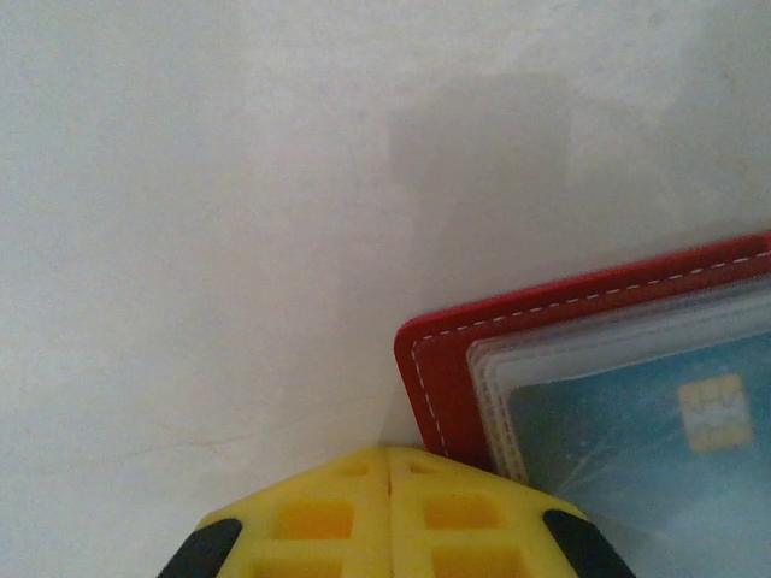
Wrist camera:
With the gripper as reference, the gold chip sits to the right.
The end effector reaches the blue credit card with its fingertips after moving 0.037 m to the right, 0.017 m up and 0.011 m back.
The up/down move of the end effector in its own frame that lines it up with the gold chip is 0.025 m up.
